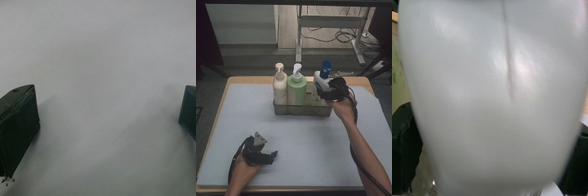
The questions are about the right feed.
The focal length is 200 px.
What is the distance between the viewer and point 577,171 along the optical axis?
0.081 metres

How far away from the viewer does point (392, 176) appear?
0.222ft

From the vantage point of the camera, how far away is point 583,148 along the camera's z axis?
0.079 m

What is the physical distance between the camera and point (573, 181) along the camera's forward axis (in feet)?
0.268
